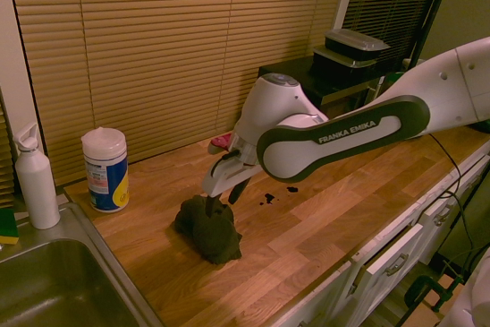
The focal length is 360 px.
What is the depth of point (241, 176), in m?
0.772
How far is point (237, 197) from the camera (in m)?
0.867
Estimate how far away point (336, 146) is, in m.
0.539
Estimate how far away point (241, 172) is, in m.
0.760
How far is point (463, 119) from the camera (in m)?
0.496
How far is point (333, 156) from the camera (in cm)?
54.5
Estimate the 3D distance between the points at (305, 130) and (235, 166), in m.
0.191
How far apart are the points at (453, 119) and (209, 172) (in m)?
0.407
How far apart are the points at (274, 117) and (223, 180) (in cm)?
16.0
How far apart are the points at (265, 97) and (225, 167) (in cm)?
15.5
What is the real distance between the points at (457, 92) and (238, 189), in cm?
48.7
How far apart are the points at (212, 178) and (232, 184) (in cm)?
7.2
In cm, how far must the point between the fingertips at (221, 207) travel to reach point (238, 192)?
5.5
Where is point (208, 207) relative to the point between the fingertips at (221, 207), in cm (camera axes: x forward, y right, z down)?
-4.8, -3.1, -0.7
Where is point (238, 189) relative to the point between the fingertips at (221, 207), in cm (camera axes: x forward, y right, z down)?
0.1, 4.1, -4.3
